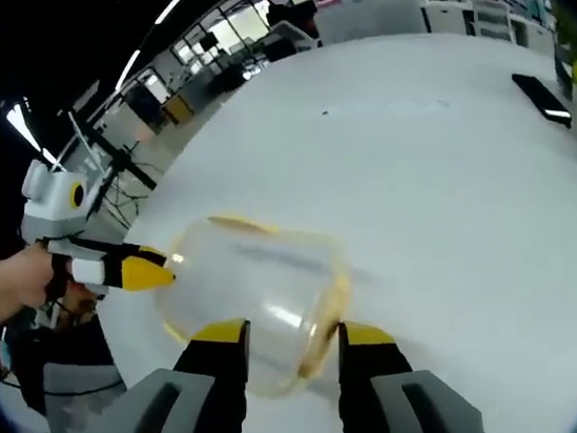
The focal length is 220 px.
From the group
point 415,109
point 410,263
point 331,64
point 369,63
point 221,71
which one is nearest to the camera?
point 410,263

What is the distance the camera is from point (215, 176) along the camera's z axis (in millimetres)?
415

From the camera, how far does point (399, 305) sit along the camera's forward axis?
15.4cm

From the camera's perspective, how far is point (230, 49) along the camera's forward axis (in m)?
4.203

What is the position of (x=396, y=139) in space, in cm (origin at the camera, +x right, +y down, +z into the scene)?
(14.1, -10.2, 25.5)

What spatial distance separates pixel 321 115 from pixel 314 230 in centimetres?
24.1

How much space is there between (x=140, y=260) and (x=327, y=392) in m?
0.191

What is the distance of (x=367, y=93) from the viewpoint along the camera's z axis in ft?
1.155

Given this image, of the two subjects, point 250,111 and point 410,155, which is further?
point 250,111

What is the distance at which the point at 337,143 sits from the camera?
0.990 feet

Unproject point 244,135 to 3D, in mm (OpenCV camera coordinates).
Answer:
(-97, -181, 466)

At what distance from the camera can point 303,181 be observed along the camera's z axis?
0.943ft

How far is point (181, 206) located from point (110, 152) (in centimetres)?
52.0

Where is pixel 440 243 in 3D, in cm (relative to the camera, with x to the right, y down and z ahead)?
(13.5, 2.2, 16.3)

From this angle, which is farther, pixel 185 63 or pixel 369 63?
pixel 185 63

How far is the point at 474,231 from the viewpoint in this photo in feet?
0.494

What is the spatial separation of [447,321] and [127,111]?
646.7 cm

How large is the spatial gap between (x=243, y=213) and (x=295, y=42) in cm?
237.3

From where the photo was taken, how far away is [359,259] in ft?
0.638

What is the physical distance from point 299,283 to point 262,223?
104mm

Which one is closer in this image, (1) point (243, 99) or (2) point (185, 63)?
(1) point (243, 99)

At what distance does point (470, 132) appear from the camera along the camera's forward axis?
0.669 ft

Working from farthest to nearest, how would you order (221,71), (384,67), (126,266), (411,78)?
(221,71)
(384,67)
(411,78)
(126,266)
